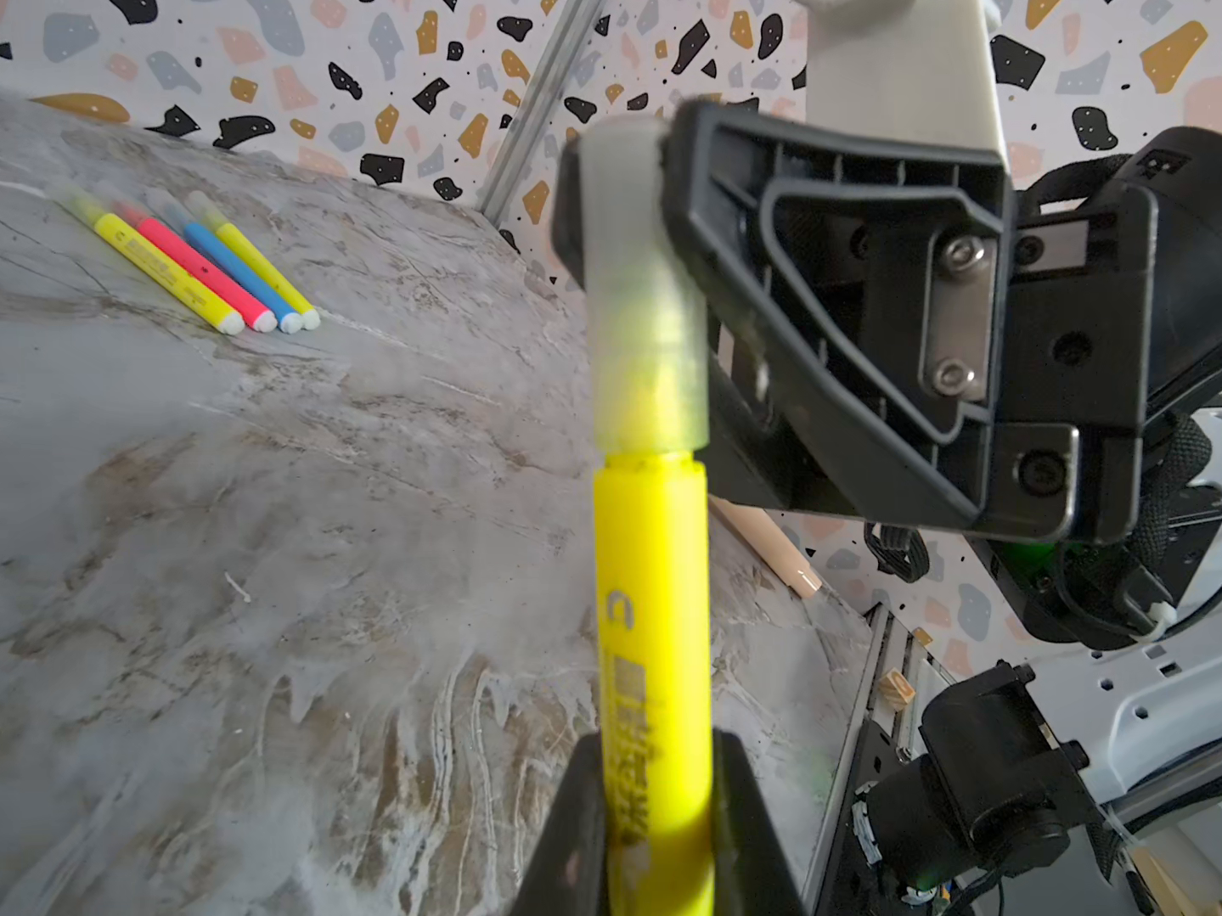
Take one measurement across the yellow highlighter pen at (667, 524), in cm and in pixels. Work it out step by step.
Physical size: about 1.4 cm
Endpoints: (594, 527), (708, 523)
Size in pixels = sqrt((708 - 594)^2 + (527 - 523)^2) = 114 px
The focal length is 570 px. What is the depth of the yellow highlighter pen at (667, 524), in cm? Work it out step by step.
Distance from the camera = focal length * physical size / size in pixels = 570 * 1.4 / 114 = 7.0 cm
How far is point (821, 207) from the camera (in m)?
0.086
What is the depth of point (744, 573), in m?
0.549
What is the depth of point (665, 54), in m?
0.703
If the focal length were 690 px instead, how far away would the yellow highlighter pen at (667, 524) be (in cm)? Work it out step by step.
Distance from the camera = focal length * physical size / size in pixels = 690 * 1.4 / 114 = 8.5 cm
